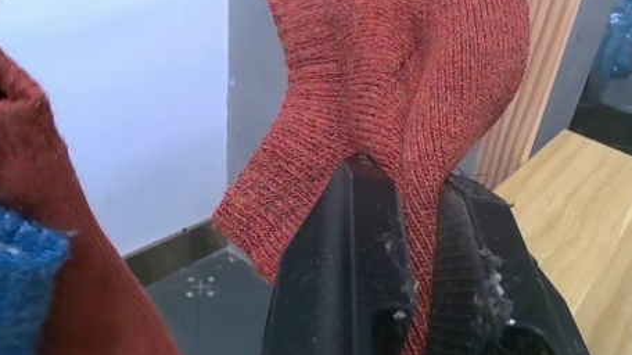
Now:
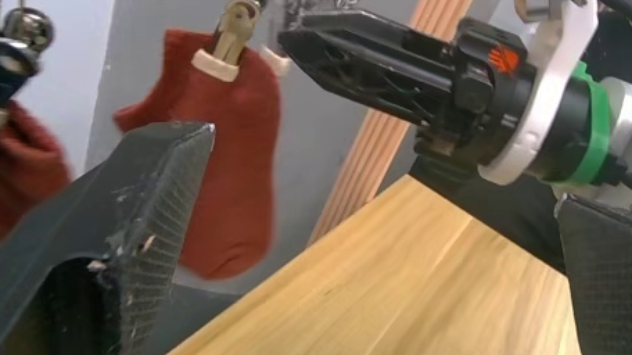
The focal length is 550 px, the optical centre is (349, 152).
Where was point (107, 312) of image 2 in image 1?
on the gripper
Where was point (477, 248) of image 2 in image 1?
out of view
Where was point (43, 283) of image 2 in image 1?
on the gripper
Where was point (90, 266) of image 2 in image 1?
on the gripper
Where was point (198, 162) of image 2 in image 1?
on the gripper
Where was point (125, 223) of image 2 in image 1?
on the gripper
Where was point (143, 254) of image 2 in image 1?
on the gripper
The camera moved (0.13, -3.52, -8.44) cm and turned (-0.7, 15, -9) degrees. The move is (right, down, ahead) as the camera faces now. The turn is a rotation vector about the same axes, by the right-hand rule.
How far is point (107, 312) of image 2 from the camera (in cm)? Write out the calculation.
Match in image 1: it moves with the camera, so can't triangulate
Estimated depth ≈ 6.2 cm
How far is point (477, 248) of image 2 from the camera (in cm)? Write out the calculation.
Match in image 1: out of view, so can't triangulate
Estimated depth ≈ 62.7 cm
